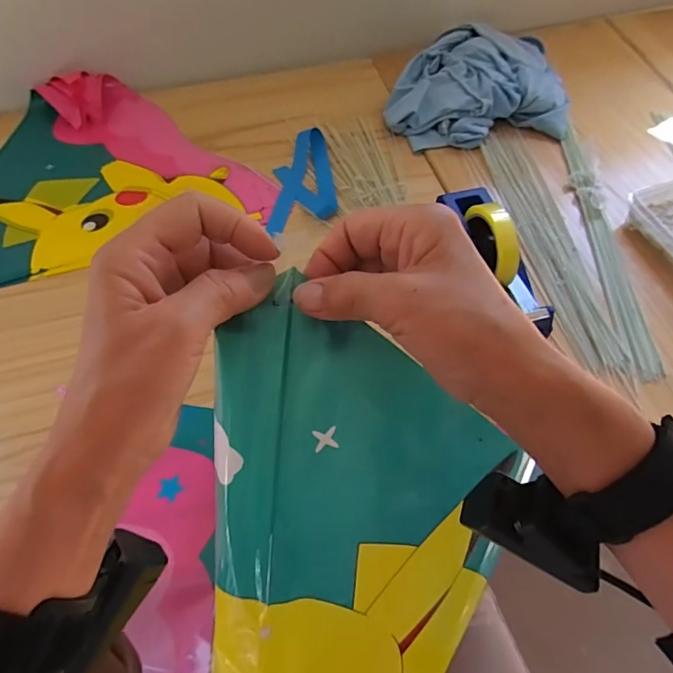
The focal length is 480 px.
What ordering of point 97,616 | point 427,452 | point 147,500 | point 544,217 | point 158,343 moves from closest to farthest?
point 158,343
point 97,616
point 427,452
point 147,500
point 544,217

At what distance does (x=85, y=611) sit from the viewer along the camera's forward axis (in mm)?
211

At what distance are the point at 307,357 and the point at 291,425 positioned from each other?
0.038 m

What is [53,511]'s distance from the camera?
189 millimetres

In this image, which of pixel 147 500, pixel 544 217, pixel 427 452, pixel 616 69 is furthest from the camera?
pixel 616 69

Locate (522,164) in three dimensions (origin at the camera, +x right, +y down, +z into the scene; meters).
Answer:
(0.287, -0.264, 0.733)

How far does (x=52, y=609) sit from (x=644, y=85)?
3.544ft

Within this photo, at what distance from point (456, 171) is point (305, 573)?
63.2cm

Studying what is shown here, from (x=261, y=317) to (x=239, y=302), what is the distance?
0.023m

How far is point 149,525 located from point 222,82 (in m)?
0.715

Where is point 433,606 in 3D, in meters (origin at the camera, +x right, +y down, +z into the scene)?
(0.064, 0.178, 0.314)

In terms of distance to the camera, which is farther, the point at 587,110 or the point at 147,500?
the point at 587,110

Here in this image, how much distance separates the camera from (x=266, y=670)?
0.277 metres

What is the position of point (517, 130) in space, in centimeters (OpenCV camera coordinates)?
(29.8, -34.0, 78.7)

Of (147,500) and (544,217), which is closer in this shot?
(147,500)

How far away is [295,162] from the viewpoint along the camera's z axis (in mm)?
731

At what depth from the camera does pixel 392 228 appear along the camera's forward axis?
225 mm

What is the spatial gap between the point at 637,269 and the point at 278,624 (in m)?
0.626

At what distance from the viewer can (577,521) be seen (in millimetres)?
221

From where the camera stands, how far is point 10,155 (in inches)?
28.71

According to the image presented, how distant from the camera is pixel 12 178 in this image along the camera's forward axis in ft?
2.323

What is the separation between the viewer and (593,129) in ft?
2.617
